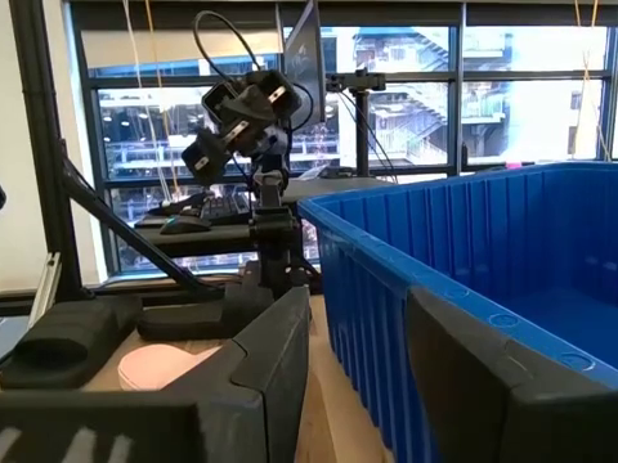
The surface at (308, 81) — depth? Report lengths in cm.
128.8cm
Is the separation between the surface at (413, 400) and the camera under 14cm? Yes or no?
no
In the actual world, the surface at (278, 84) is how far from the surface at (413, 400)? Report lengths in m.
0.450m
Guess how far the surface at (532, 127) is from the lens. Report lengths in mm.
3673mm
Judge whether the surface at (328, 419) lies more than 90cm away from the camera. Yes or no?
no
